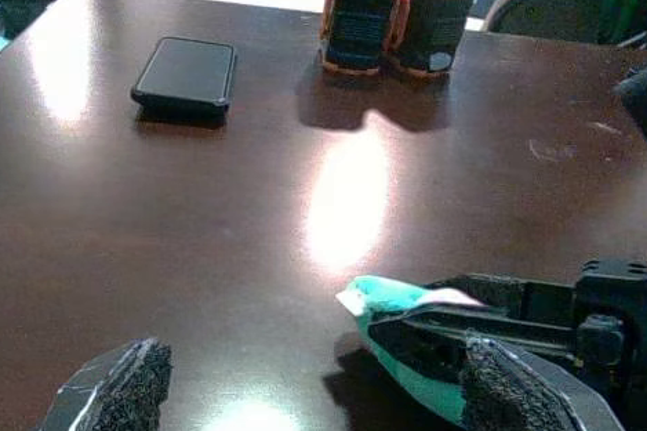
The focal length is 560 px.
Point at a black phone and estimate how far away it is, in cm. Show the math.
Position in the image: (185, 76)
Opposite edges: (142, 70), (231, 82)
Span in pixels = sqrt((231 - 142)^2 + (82 - 70)^2) = 90 px
Physical span: about 7.2 cm
Depth = focal length * physical span / span in pixels = 560 * 7.2 / 90 = 44.8 cm
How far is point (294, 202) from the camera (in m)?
0.35
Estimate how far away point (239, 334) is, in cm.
25.6
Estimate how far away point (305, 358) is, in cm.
24.9
